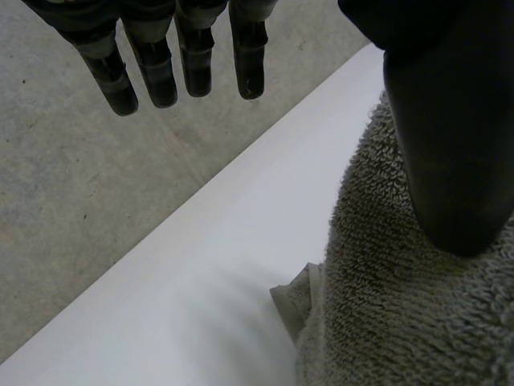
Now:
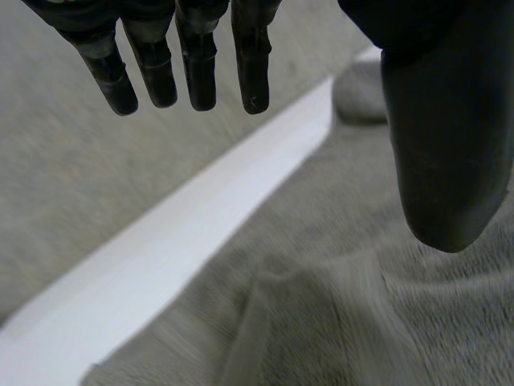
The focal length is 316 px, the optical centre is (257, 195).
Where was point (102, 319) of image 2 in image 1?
out of view
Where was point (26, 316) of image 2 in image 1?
out of view
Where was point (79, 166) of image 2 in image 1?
[23, 226]
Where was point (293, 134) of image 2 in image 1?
[264, 172]
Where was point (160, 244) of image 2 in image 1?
[125, 313]
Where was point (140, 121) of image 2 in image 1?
[95, 169]
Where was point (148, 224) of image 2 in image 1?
[111, 286]
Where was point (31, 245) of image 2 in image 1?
out of view
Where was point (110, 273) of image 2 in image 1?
[66, 354]
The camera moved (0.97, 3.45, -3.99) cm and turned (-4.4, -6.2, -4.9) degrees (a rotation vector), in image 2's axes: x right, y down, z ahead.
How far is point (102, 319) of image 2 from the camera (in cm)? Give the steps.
In image 1: out of view, so can't triangulate
Estimated depth ~ 38.6 cm
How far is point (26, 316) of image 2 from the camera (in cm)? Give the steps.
In image 1: out of view, so can't triangulate
Estimated depth ~ 52.7 cm
